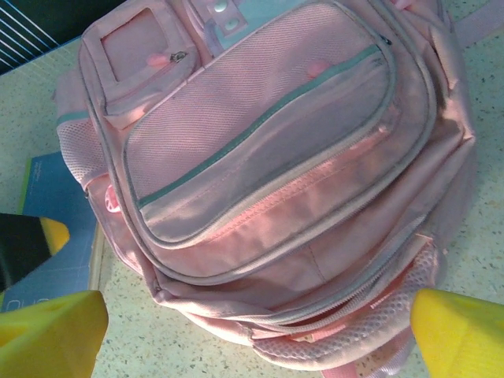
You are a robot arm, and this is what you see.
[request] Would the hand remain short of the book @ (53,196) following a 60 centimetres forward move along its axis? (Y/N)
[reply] N
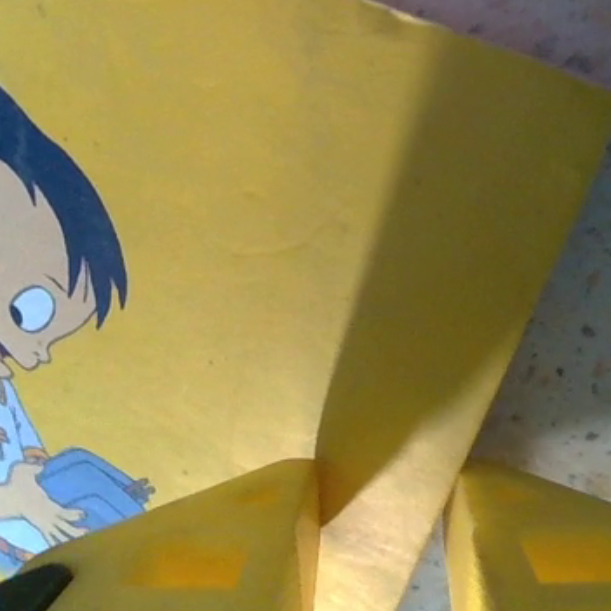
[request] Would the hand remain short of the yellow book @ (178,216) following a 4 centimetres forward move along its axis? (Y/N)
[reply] N
